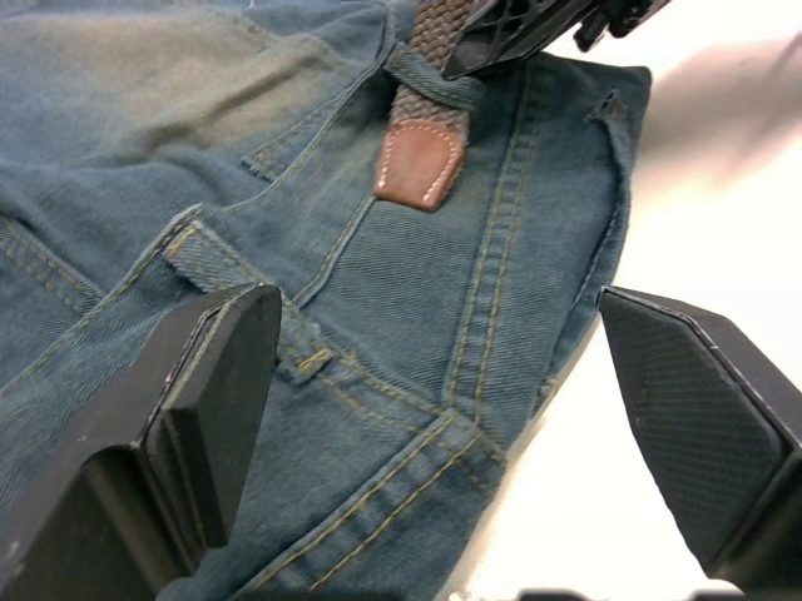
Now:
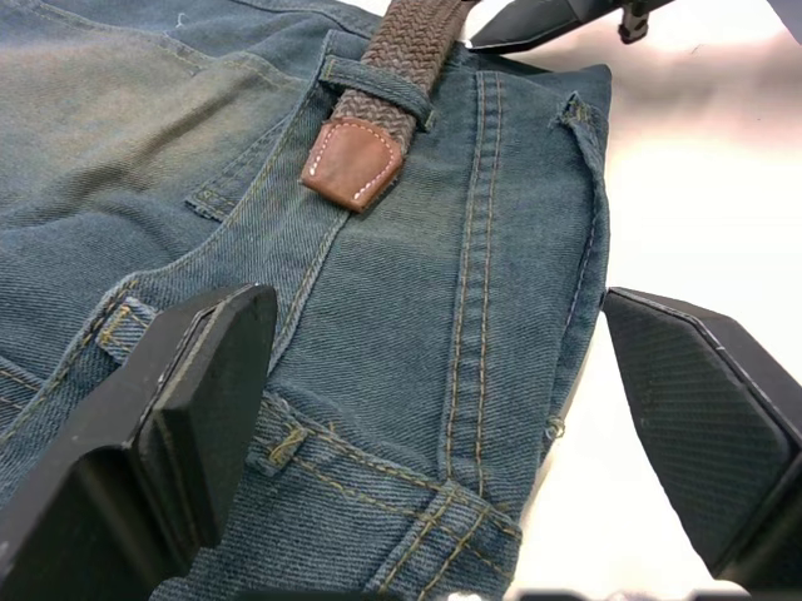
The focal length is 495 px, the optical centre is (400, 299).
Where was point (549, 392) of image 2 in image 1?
[549, 353]
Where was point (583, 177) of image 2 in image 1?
[609, 171]
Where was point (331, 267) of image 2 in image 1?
[365, 229]
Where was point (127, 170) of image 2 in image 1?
[193, 129]
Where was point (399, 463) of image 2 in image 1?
[408, 391]
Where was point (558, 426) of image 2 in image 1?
[554, 385]
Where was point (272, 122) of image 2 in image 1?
[326, 98]
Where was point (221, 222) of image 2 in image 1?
[271, 182]
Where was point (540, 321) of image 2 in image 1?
[549, 291]
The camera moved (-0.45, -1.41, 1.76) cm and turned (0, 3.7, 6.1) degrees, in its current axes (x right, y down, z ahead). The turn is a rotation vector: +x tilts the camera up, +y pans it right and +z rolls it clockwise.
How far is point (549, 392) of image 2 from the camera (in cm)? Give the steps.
Same point in image 1: (549, 353)
Lens distortion: small
Corrected for the turn = (549, 353) rotated by (0, -3.7, -6.1) degrees = (520, 338)
Disparity in y = 338 - 392 = -54 px
Pixels from centre = 338 - 299 = 39 px
Depth = (focal length * move down - pixels from centre * move ahead) / disparity = (495 * (-1.41) - 39 * 1.76) / (-54) = (-697.95 - 68.64) / (-54) = -766.59 / (-54) = 14.2 cm
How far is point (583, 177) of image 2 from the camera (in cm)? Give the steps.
Same point in image 1: (609, 171)
Lens distortion: small
Corrected for the turn = (609, 171) rotated by (0, -3.7, -6.1) degrees = (558, 155)
Disparity in x = 558 - 583 = -25 px
Pixels from centre = 558 - 400 = 158 px
Depth = (focal length * move right - pixels from centre * move ahead) / disparity = (495 * (-0.45) - 158 * 1.76) / (-25) = (-222.75 - 278.08) / (-25) = -500.83 / (-25) = 20.0 cm
